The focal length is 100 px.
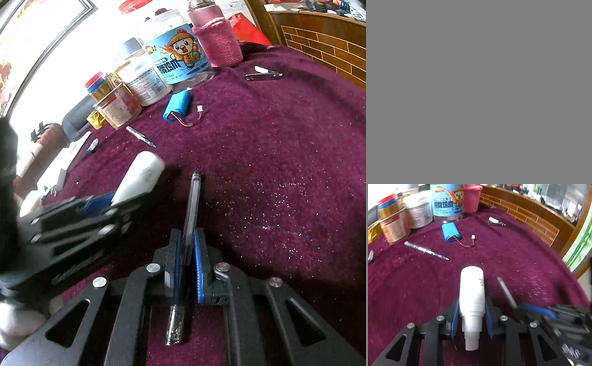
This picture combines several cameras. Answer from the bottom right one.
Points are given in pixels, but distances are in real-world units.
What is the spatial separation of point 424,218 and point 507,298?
0.956 ft

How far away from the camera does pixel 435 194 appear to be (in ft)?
0.586

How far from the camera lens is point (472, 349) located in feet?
0.275

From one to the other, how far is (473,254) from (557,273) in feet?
0.717

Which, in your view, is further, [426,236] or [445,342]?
[426,236]

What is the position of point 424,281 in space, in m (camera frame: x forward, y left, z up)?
(0.145, 0.090, -0.010)

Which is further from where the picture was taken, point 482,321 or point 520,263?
point 520,263

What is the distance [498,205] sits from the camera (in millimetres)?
807

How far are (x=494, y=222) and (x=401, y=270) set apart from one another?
0.286 meters

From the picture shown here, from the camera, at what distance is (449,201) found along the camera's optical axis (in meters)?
0.205

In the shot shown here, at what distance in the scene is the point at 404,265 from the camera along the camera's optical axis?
15.5 centimetres

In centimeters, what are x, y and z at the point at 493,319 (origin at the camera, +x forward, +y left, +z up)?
(7.6, -1.1, -3.6)

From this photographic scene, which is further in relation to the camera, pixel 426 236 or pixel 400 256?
pixel 426 236

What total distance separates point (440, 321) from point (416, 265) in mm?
134

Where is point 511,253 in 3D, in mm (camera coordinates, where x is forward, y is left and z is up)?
(213, -70, 47)

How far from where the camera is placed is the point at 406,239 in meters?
0.196

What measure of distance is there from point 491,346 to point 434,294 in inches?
4.29

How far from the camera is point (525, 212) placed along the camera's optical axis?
2.163ft

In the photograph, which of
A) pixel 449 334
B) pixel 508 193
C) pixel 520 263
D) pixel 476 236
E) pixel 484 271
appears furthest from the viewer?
pixel 508 193

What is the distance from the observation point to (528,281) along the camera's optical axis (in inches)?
6.89

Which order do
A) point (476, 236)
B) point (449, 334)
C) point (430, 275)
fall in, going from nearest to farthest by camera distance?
point (449, 334) → point (430, 275) → point (476, 236)

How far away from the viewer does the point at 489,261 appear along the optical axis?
7.44 inches

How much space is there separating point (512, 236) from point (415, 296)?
0.899 ft
